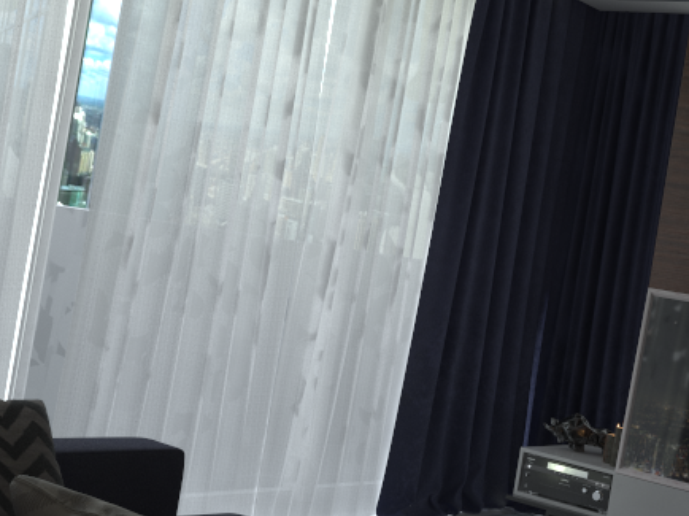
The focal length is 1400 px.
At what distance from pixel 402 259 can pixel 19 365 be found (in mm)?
2029

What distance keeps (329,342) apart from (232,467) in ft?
2.38

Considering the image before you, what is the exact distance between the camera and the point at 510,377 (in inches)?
271

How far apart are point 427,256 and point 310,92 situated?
1.12m

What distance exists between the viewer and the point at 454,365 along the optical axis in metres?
6.49

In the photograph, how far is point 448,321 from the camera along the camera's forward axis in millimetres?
6480

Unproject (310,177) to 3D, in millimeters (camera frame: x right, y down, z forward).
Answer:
(-134, -319, 5501)

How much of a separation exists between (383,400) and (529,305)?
1.23 m

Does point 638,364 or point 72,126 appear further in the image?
point 638,364

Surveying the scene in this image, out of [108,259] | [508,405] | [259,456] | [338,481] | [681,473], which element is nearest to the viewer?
[108,259]

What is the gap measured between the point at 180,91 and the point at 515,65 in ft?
7.05

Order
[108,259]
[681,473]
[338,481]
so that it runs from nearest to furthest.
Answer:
1. [108,259]
2. [681,473]
3. [338,481]

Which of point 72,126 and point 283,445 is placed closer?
point 72,126

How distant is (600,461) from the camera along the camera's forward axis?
18.2 ft

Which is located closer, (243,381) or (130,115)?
(130,115)

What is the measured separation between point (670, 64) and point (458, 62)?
1287 millimetres

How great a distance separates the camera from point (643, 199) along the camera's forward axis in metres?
6.93

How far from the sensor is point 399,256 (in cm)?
600

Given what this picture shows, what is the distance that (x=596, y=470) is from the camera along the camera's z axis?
17.9ft

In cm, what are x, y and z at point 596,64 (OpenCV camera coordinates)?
(127, -98, 709)

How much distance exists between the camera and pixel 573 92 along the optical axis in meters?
7.11

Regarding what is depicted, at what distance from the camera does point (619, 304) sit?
6.90 m

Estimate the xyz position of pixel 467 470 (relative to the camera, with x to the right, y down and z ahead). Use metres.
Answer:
(0.58, 1.00, 6.63)
